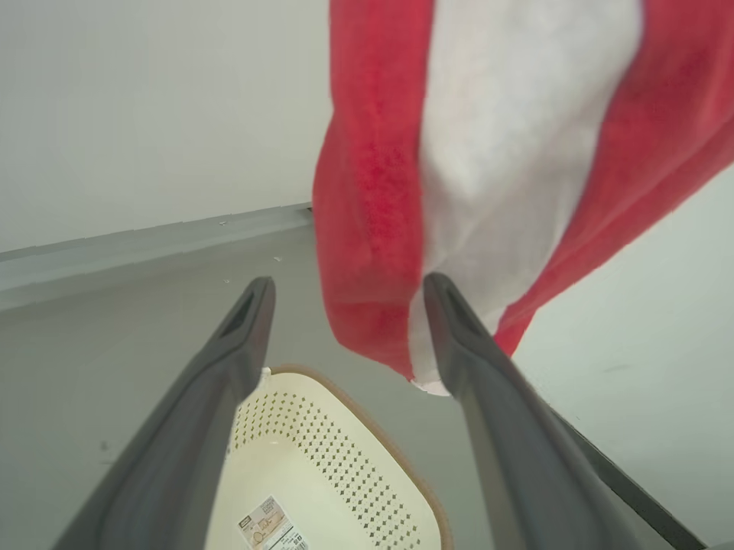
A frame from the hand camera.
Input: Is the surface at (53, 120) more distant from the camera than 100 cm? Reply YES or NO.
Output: NO
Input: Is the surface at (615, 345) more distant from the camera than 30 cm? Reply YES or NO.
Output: YES
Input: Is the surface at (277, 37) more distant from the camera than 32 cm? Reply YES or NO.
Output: YES
